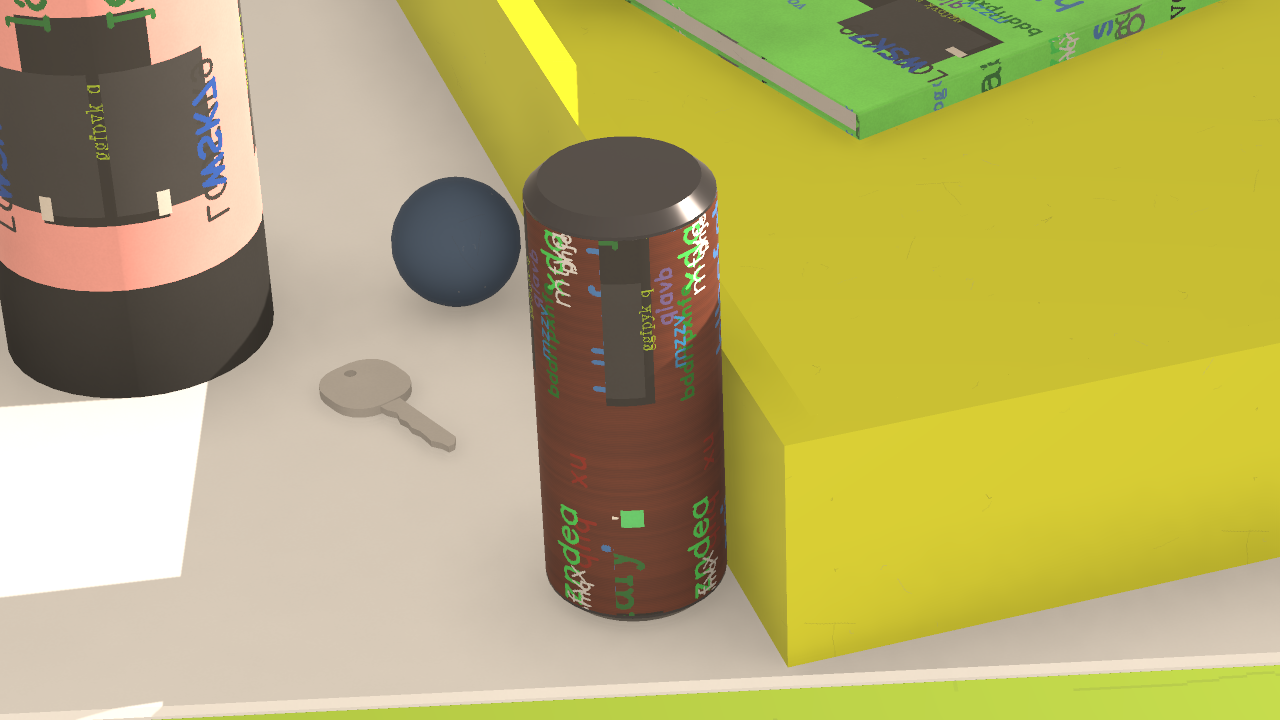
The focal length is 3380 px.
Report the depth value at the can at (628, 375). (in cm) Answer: That's 92.2 centimetres.
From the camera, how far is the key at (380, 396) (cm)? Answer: 107.1 centimetres.
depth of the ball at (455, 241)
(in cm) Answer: About 109.4 centimetres.
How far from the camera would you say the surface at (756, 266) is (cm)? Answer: The camera is 113.1 centimetres from the surface at (756, 266).
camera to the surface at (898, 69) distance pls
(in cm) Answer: It's roughly 122.5 centimetres from the lens.
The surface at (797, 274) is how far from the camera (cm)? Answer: About 112.6 centimetres.
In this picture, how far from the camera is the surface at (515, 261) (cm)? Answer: 111.1 centimetres from the camera.
